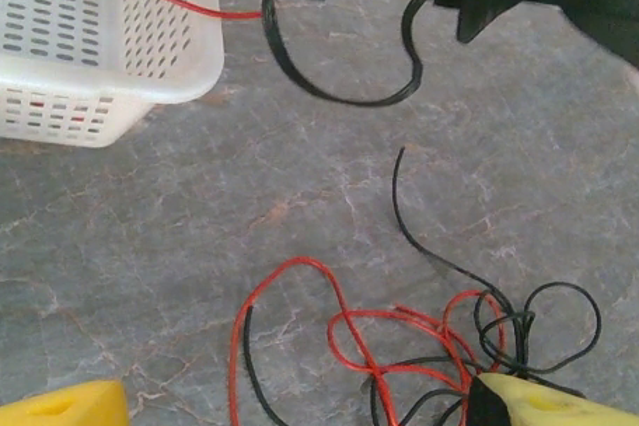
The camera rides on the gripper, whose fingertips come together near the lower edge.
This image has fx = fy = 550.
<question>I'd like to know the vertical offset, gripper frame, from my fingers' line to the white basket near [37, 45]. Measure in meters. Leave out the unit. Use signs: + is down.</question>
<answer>-0.008</answer>
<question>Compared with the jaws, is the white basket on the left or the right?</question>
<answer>left</answer>
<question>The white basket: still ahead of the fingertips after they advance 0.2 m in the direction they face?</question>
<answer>yep</answer>
